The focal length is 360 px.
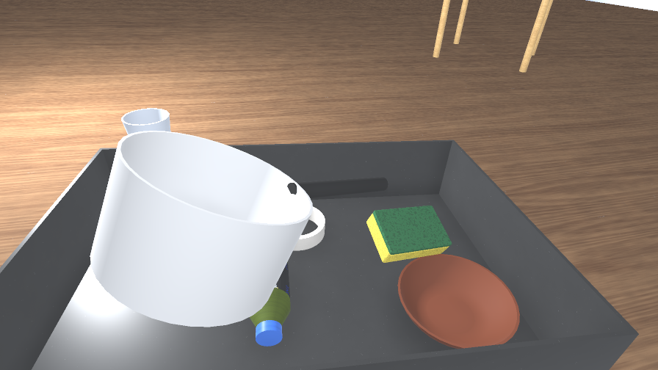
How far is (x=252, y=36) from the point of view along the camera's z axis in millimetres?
1908

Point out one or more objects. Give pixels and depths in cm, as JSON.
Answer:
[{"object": "bowl", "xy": [457, 302], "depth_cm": 49.2}, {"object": "pot", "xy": [194, 244], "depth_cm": 29.3}, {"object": "sponge", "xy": [407, 233], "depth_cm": 48.7}]

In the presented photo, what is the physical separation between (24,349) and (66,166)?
47.9 cm

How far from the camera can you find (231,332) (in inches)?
17.41

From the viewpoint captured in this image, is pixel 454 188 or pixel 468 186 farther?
pixel 454 188

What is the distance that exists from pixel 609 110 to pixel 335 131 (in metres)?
0.936

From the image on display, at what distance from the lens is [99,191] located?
0.559 m

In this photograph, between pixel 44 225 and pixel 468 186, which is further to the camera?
pixel 468 186

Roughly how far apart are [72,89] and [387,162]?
3.474ft

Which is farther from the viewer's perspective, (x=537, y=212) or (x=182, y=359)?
(x=537, y=212)

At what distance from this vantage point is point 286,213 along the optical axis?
0.448 meters

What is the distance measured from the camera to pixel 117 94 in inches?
43.75

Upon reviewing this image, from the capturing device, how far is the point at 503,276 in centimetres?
52.0

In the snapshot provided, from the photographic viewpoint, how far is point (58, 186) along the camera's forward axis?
69.1 centimetres

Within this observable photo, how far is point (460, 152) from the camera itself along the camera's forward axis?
0.627 meters

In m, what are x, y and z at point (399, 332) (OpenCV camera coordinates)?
(0.088, 0.185, 0.452)

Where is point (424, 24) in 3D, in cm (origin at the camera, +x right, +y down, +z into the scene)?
(65.7, -110.0, 247.2)

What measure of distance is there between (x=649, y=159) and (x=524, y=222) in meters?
0.695
